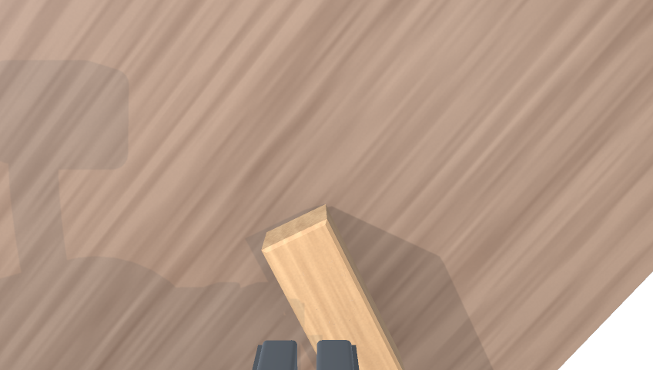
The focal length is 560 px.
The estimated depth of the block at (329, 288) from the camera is 198 mm.
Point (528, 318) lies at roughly 229 mm from the camera.
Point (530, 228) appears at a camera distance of 222 mm.
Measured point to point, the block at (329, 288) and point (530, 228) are 85 mm apart.
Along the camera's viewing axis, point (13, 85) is 207 mm out.
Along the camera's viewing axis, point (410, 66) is 209 mm out.
